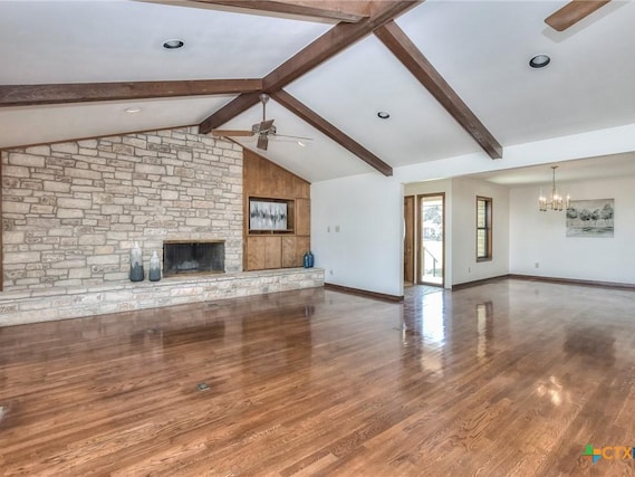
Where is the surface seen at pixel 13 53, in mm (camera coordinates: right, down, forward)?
(-2394, -1461, 2829)

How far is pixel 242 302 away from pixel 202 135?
3.30m

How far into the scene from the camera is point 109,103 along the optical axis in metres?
4.45

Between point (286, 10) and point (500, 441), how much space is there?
3.38m

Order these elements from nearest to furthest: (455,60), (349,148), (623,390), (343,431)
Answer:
(343,431) → (623,390) → (455,60) → (349,148)

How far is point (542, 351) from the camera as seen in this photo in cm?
386

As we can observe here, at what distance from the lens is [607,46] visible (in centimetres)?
311

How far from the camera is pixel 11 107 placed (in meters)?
3.68

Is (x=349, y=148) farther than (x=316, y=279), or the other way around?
(x=316, y=279)

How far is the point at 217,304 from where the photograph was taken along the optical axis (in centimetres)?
624

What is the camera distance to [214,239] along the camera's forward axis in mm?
7114

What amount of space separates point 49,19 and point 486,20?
3.38 m

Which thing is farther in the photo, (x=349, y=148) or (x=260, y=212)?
(x=260, y=212)

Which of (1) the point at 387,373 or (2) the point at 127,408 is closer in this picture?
(2) the point at 127,408

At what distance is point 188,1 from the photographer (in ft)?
8.30

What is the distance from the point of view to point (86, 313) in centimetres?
534

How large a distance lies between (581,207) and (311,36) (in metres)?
8.19

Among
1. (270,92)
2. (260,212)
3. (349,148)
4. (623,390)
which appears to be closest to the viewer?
(623,390)

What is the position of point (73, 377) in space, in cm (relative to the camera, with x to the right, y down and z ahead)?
(-220, 125, 323)

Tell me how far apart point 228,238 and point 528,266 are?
310 inches

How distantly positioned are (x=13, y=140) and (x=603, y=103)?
7300 mm

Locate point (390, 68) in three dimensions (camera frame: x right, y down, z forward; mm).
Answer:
(805, -1884, 3951)

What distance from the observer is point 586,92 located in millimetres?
3688
